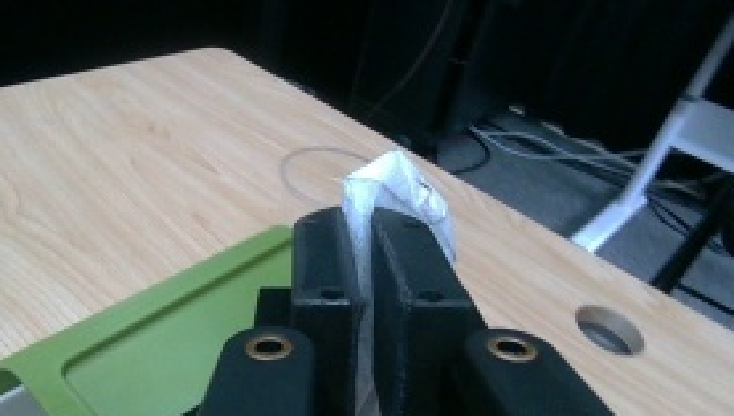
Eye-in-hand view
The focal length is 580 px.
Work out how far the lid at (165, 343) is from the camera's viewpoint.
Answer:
18.2 cm
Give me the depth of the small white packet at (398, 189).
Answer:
11.7 cm
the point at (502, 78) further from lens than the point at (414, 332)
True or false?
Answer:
true
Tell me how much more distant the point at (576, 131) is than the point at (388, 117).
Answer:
45.4 cm
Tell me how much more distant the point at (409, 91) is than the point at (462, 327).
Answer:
165.2 cm
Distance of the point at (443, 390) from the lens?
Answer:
7.9 cm
